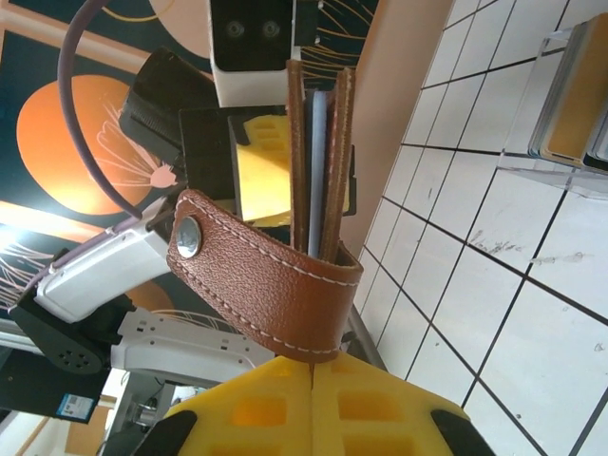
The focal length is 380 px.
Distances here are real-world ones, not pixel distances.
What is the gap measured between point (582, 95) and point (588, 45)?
31 millimetres

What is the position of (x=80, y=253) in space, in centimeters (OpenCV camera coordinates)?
(-22.9, 2.2, 38.2)

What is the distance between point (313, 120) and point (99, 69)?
75.7 cm

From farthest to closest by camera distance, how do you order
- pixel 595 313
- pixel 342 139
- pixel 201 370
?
pixel 201 370, pixel 595 313, pixel 342 139

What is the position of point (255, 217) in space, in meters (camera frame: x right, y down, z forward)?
(-0.021, -0.006, 0.163)

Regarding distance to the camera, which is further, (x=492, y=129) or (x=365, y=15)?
(x=365, y=15)

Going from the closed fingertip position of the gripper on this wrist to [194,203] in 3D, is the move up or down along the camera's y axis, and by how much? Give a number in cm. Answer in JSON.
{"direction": "up", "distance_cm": 4.1}

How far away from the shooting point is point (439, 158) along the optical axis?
52.2 cm

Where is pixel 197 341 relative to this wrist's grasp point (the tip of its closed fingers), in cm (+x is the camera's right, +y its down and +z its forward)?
(-13.7, 10.4, 38.1)

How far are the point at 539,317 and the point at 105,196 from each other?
73.2 cm

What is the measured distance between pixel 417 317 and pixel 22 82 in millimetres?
774

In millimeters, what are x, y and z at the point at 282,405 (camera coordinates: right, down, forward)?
(-4, 32, 68)

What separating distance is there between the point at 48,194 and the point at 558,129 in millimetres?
816

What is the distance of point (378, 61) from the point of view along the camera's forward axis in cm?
70.8

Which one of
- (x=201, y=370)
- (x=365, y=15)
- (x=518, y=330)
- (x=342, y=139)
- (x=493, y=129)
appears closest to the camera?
(x=342, y=139)

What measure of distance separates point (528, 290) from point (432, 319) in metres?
0.137

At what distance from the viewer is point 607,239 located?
0.253 m

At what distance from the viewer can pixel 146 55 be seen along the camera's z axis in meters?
0.678

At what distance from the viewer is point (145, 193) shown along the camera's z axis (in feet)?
2.415

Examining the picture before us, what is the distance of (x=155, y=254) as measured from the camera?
0.349 meters

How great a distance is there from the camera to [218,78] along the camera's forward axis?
197 millimetres

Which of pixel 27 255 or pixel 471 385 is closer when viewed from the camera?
pixel 471 385

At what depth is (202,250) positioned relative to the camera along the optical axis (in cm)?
8.5

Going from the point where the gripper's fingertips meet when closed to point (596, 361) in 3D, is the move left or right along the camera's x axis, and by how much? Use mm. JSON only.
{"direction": "right", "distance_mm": 185}

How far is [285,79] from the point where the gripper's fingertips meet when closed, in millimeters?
161

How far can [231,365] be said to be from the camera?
1.530 feet
